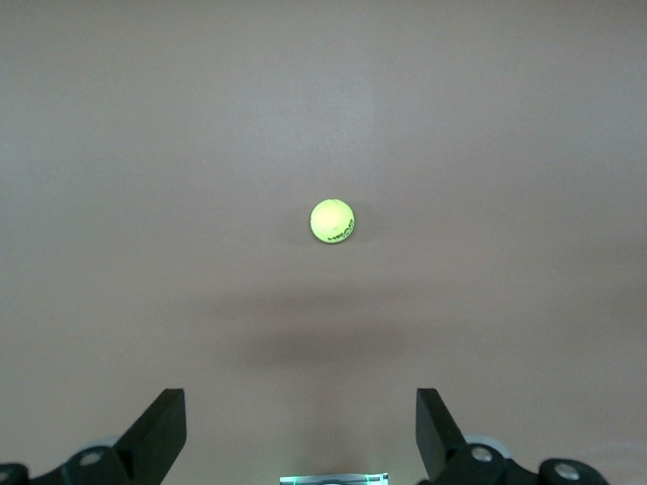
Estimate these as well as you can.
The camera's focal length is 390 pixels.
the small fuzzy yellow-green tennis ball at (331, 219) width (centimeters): 7
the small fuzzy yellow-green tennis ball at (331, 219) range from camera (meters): 0.58
